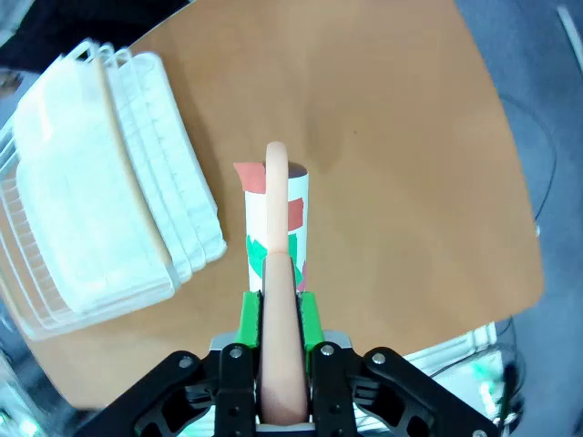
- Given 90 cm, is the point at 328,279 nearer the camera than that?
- Yes
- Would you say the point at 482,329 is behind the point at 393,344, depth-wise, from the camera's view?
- Yes
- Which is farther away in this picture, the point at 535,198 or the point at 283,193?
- The point at 535,198
